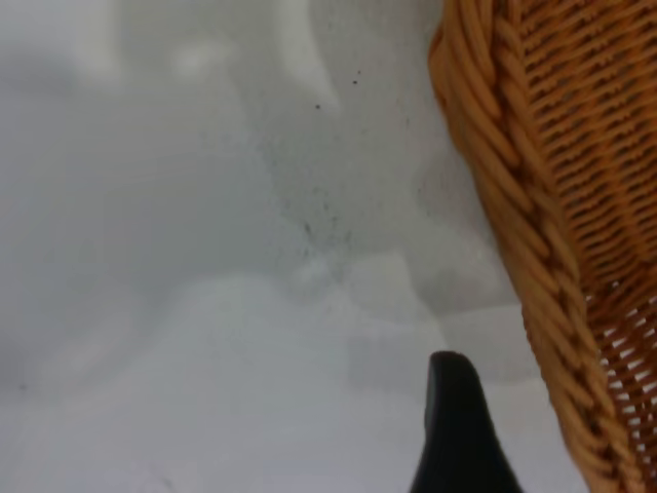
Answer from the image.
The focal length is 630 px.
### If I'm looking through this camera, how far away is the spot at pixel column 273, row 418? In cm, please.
Approximately 26 cm

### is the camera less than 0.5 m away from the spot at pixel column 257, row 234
Yes

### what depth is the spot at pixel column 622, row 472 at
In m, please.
Approximately 0.19 m

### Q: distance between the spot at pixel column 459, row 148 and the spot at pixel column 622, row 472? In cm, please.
Approximately 12 cm

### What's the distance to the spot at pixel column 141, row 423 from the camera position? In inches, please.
Approximately 10 in

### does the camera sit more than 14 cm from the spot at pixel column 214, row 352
Yes

